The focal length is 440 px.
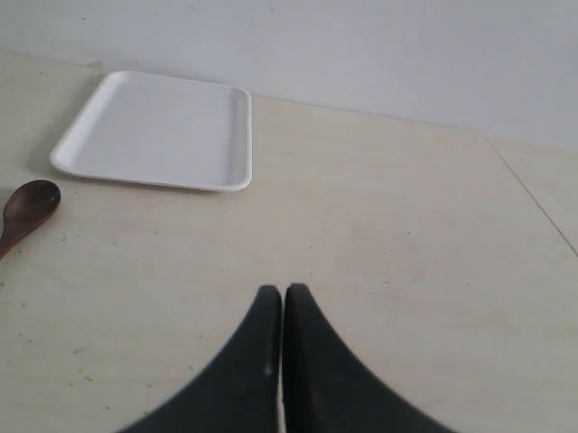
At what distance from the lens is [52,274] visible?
13.15 inches

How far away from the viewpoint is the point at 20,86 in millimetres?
557

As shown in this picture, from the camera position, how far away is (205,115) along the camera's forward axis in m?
0.582

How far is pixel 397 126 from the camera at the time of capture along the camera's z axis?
67.4cm

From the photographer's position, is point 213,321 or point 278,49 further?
point 278,49

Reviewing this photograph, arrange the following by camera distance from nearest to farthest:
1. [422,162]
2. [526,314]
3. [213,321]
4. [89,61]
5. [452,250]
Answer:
[213,321] < [526,314] < [452,250] < [422,162] < [89,61]

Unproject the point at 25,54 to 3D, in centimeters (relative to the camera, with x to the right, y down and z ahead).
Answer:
(-36.8, -20.2, 63.3)

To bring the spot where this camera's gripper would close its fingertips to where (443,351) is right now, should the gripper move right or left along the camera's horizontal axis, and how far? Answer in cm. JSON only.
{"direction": "right", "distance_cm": 12.1}

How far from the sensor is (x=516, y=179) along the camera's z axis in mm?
606

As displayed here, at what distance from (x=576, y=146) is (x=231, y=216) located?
606 millimetres

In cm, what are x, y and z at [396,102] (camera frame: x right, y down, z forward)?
(16.6, -14.5, 67.7)

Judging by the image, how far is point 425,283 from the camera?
0.402m

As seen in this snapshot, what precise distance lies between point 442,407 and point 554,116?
21.92 inches

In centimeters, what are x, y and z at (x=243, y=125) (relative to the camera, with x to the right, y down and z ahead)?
(-5.6, -9.2, 56.6)

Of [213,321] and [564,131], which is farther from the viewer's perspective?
[564,131]

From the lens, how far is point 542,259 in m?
0.466

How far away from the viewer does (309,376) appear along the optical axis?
7.5 cm

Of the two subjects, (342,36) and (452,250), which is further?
(342,36)

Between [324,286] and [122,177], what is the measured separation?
0.219 meters

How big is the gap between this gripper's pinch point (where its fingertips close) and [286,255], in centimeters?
27.8

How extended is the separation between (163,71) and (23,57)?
0.623ft

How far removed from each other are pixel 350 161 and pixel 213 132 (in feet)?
0.575

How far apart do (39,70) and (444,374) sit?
0.604 m

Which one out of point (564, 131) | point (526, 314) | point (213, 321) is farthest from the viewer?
point (564, 131)

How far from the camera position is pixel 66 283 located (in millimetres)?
329

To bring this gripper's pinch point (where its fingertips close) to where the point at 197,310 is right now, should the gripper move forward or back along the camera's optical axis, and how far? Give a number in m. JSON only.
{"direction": "forward", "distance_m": 0.211}

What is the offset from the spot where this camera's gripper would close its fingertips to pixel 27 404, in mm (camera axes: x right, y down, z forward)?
(-148, 87, 137)
